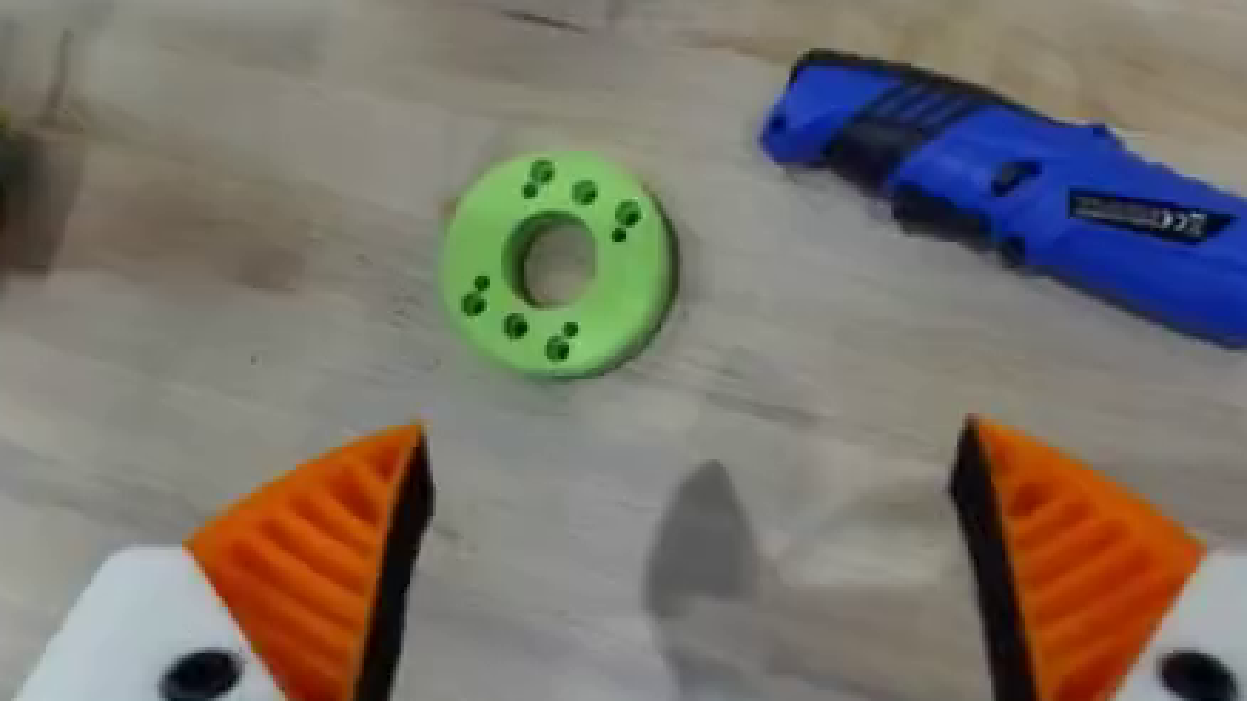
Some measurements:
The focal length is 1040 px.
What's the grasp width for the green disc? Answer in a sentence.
I'd estimate 8.9 cm.
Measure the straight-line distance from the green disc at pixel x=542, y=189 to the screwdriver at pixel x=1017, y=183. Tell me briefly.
17.4 cm or so.
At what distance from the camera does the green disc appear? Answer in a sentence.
The green disc sits about 40.0 cm away.
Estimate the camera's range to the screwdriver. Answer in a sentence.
It's 35.2 cm away.
